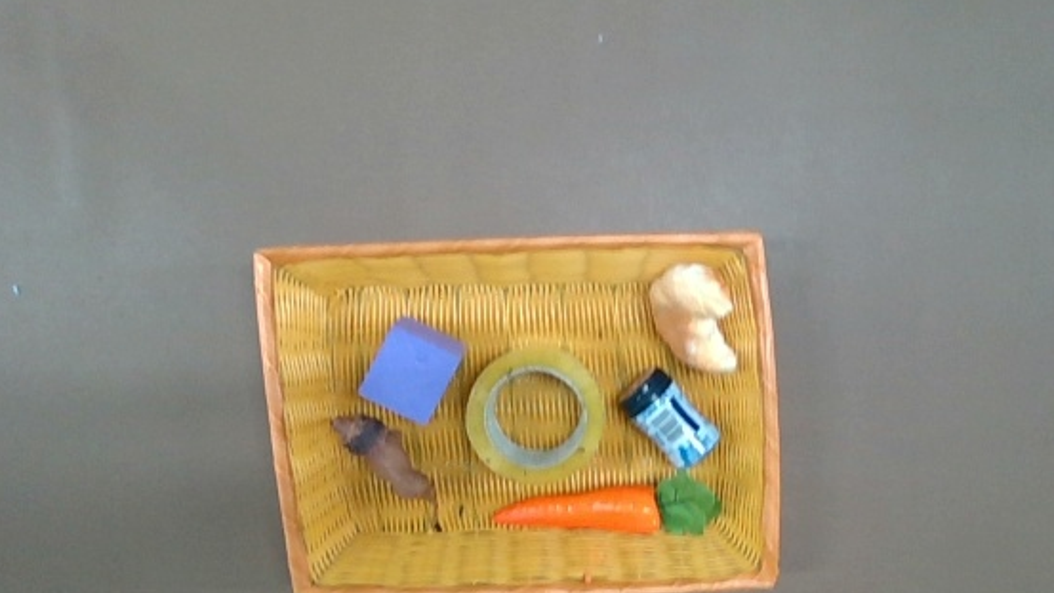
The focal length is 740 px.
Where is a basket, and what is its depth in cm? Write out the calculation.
Pixel: (363, 544)
Opposite edges: (270, 428), (777, 409)
Size in pixels = sqrt((777 - 270)**2 + (428 - 409)**2) = 507 px
Actual size ~ 39.3 cm
Distance from the camera = focal length * actual size / size in pixels = 740 * 39.3 / 507 = 57.4 cm
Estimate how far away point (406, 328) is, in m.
0.581
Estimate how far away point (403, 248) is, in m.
0.561
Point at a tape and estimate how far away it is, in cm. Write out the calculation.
Pixel: (527, 464)
Opposite edges: (467, 414), (605, 414)
Size in pixels = 605 - 467 = 138 px
Actual size ~ 11.4 cm
Distance from the camera = focal length * actual size / size in pixels = 740 * 11.4 / 138 = 61.1 cm
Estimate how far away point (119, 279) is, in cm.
62.8
